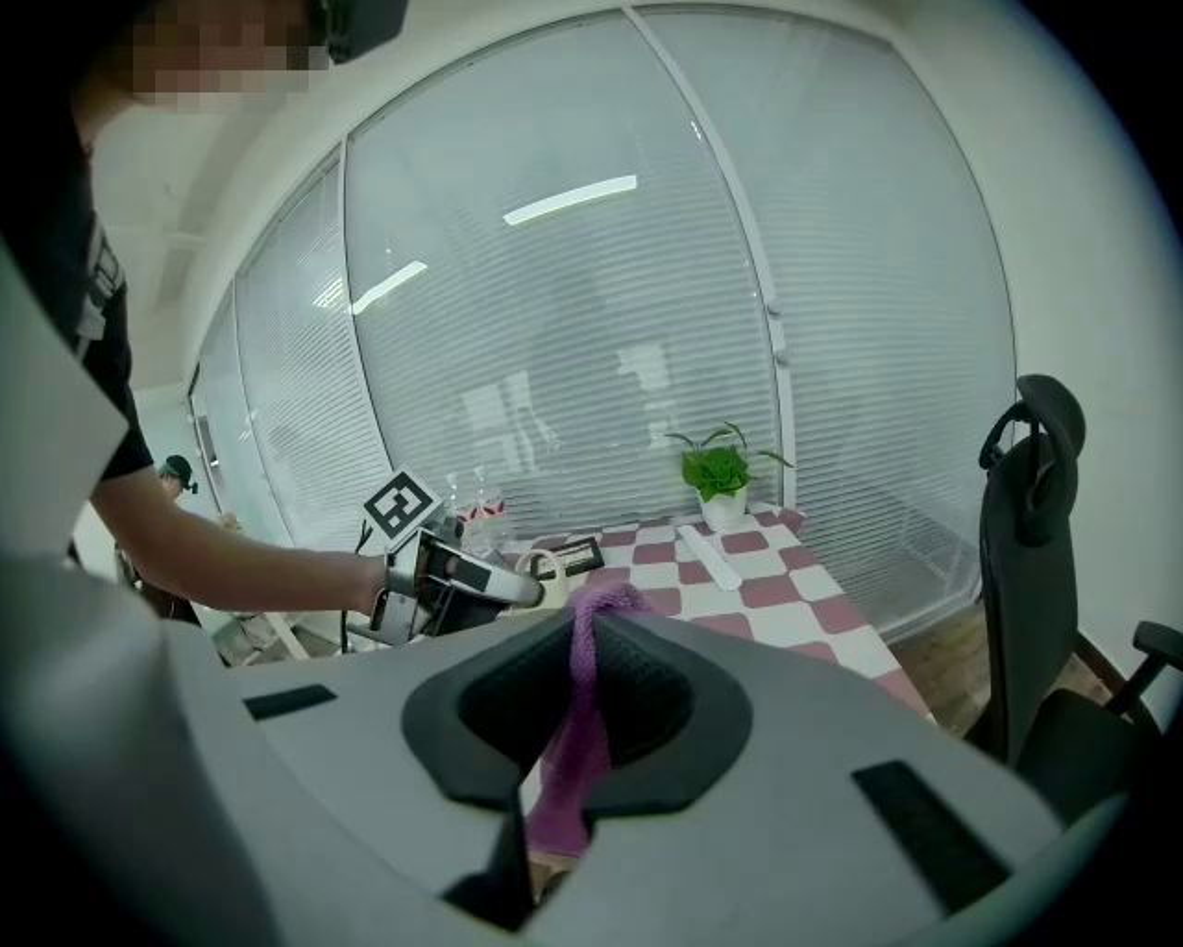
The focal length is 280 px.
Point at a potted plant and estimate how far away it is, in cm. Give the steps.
Pixel: (716, 472)
Endpoints: (689, 485), (748, 462)
Size in pixels = √((748 − 689)² + (485 − 462)²) = 63 px
Real size ≈ 12.8 cm
Distance = focal length × real size ÷ size in pixels = 280 × 12.8 ÷ 63 = 56.9 cm
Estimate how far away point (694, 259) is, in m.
0.510
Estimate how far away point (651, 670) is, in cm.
6.9
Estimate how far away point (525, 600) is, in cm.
22.0
